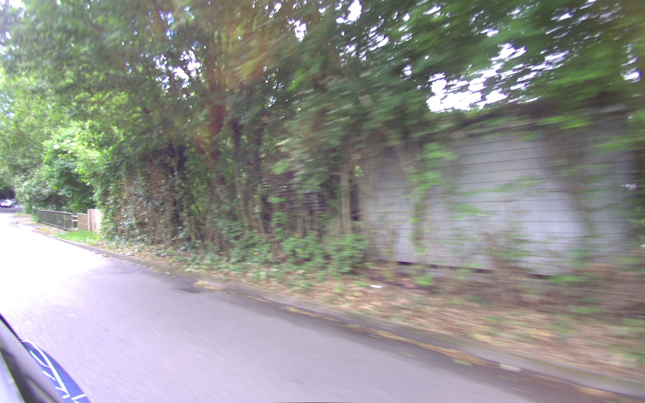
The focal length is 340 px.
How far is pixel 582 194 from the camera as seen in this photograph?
12.6 feet

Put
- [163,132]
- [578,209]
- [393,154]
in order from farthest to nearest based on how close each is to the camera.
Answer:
1. [163,132]
2. [393,154]
3. [578,209]

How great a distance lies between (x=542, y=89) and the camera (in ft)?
10.9

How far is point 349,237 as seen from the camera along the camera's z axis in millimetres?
5336

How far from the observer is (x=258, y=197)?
7.38m

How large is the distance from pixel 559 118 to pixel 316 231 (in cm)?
406

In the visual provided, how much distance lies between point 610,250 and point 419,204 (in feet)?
6.62

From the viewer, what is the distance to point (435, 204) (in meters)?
4.70

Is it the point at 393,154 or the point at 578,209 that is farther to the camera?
the point at 393,154

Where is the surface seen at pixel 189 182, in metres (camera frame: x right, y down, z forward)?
(-3.27, -0.44, 8.55)

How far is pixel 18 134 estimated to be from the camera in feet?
99.3

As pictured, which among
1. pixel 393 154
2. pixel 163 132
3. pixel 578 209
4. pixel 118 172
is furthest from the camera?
pixel 118 172

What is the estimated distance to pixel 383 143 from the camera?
4609mm

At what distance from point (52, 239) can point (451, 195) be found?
1808 cm

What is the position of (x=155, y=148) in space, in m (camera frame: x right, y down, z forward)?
(-4.04, -1.26, 8.33)

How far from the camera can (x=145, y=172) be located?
32.9 feet

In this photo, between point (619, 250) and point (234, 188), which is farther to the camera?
point (234, 188)

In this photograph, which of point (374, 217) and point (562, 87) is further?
point (374, 217)

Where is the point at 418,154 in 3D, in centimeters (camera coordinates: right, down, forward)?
(131, -57, 435)

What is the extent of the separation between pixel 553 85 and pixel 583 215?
52.4 inches

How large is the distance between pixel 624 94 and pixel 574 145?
610 mm

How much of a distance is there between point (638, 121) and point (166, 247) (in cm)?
979

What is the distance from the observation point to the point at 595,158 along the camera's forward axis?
3.30m
